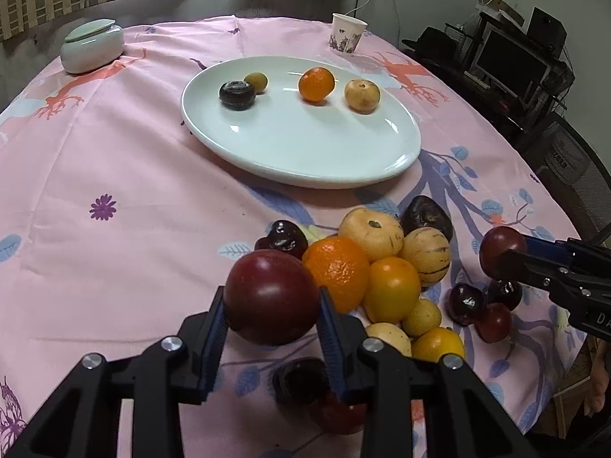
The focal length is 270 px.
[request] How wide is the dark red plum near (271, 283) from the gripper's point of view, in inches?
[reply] Measured across, the dark red plum near (271, 283) comes to 1.5 inches.
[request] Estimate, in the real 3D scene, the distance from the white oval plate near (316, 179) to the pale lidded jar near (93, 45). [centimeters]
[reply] The white oval plate near (316, 179) and the pale lidded jar near (93, 45) are 48.0 centimeters apart.
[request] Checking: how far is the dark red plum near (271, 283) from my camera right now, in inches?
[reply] The z-distance from the camera to the dark red plum near (271, 283) is 3.9 inches.
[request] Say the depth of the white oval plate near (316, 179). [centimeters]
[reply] From where the picture was taken, the white oval plate near (316, 179) is about 18.8 centimeters away.
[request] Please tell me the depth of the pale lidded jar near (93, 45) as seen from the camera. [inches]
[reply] The pale lidded jar near (93, 45) is at a depth of 13.3 inches.
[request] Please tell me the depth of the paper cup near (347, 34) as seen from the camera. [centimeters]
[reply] Seen from the camera, the paper cup near (347, 34) lies at a depth of 42.6 centimeters.
